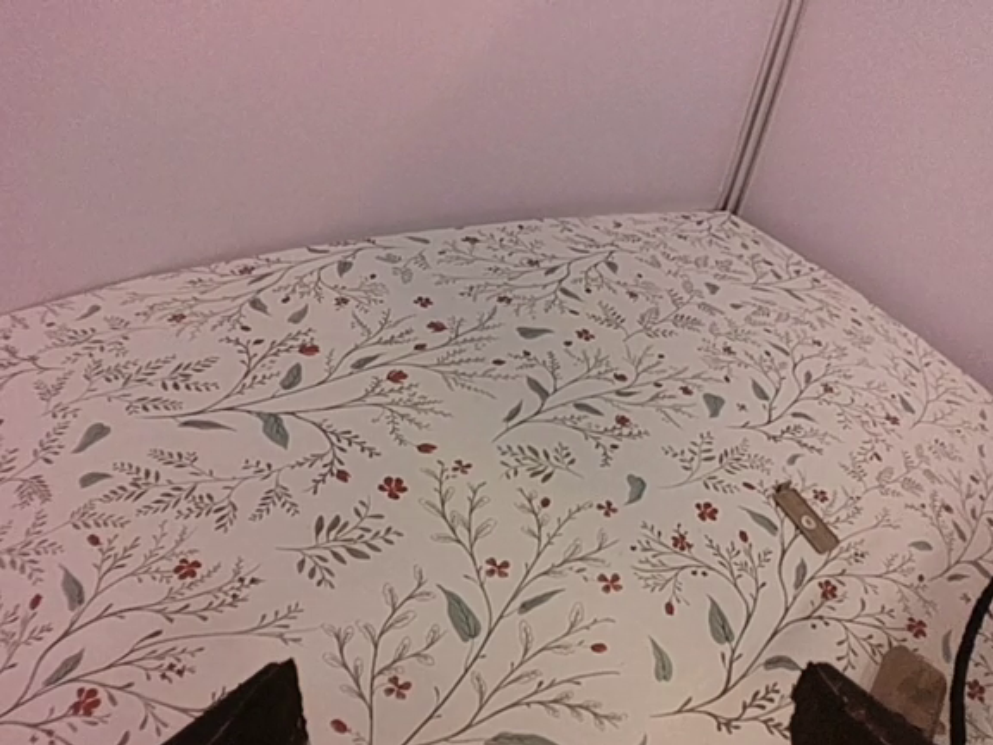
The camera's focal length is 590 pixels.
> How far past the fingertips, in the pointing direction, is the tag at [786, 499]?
0.261 m
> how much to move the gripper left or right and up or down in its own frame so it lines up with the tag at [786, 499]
right 0.168 m and down 0.139 m
